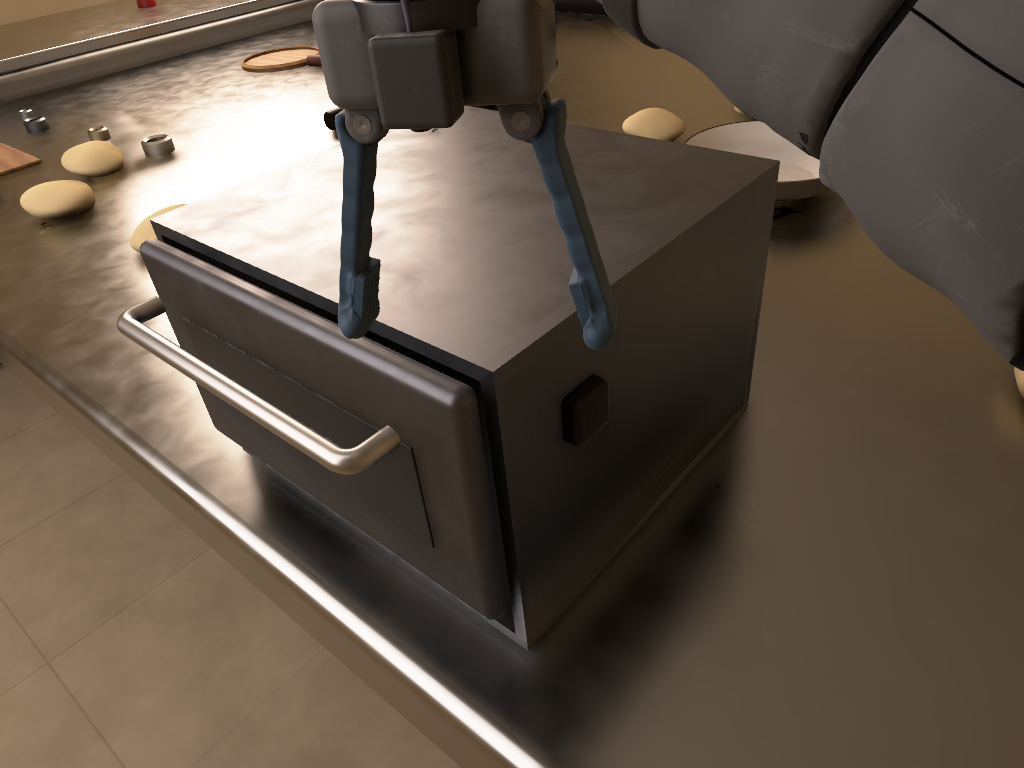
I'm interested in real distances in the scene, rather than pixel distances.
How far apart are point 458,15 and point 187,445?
694 millimetres

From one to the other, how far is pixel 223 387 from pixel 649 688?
387mm

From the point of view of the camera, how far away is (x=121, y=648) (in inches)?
61.82

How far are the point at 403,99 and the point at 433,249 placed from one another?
0.268 m

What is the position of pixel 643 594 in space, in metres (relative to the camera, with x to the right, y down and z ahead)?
(0.113, 0.180, 0.634)

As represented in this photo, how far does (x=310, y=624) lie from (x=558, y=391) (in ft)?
1.237

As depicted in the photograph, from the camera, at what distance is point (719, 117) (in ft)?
5.243

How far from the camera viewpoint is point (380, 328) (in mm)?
494

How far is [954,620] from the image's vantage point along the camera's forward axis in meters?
0.589

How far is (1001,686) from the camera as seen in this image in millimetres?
543

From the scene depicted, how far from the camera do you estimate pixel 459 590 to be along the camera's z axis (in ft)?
1.858

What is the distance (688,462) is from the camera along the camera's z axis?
0.734m

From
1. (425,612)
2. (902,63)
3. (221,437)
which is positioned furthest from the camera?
(221,437)

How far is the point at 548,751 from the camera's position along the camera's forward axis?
0.534 m

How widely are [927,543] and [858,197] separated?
1.895 ft

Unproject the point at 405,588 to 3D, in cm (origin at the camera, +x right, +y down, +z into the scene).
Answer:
(-9.5, 18.3, 66.1)

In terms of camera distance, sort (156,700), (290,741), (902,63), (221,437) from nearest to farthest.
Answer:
(902,63) < (221,437) < (290,741) < (156,700)

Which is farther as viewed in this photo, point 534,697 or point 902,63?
point 534,697

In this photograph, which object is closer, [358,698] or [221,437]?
[221,437]

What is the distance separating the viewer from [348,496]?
621 millimetres

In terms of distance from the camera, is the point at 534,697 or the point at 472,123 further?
the point at 472,123

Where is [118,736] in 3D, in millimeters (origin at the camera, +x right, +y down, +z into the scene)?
(-750, 672, 1411)

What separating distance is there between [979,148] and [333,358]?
1.368 ft
